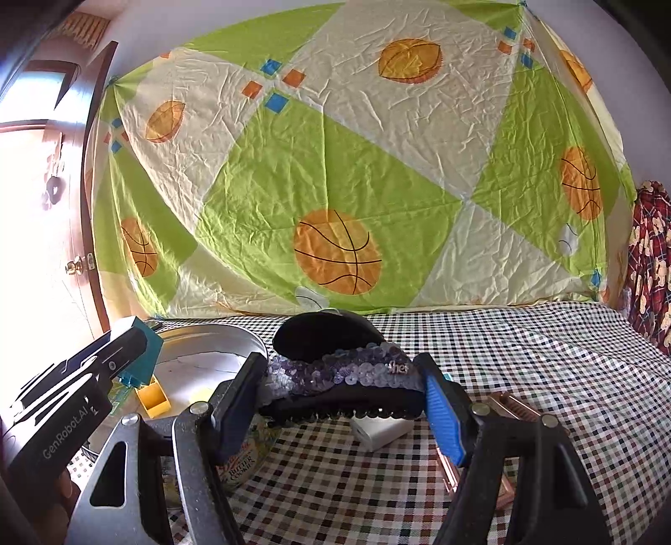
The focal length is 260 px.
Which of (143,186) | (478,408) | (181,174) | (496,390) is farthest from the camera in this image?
(143,186)

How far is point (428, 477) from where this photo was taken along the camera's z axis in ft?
0.504

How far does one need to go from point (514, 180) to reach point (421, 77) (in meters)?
0.259

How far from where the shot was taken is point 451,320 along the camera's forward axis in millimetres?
432

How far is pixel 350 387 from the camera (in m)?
0.093

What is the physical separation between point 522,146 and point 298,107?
43.2cm

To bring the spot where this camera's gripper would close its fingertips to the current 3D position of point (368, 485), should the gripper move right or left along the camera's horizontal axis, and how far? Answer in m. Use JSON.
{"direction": "right", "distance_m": 0.022}

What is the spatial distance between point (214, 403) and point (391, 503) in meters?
0.156

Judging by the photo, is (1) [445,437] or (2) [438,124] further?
(2) [438,124]

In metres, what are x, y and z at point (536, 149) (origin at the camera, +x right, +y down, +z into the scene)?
(0.387, -0.272, 0.336)

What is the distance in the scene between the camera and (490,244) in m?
0.408

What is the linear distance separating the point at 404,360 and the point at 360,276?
364mm

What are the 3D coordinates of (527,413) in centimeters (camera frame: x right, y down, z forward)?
(17.7, 11.8, 17.3)

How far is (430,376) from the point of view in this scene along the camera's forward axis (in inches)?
3.60

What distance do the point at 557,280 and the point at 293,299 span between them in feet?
1.831

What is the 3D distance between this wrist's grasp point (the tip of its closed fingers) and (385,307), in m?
0.368

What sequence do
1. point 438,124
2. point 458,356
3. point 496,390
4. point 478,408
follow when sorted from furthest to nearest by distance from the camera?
point 438,124
point 458,356
point 496,390
point 478,408

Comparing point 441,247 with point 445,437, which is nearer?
point 445,437

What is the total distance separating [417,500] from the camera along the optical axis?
0.134 meters

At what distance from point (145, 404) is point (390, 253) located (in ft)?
1.415

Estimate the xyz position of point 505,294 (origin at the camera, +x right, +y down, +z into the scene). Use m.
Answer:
(0.326, 0.011, 0.428)

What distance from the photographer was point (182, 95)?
0.396 meters

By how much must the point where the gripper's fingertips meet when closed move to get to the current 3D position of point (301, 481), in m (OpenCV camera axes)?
(-0.031, 0.118, 0.034)

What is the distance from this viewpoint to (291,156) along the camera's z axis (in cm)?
41.6

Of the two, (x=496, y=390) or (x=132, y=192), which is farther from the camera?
(x=132, y=192)

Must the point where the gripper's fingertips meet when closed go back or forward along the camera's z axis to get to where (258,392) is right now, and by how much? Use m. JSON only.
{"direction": "back", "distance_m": 0.036}

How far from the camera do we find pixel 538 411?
0.567 ft
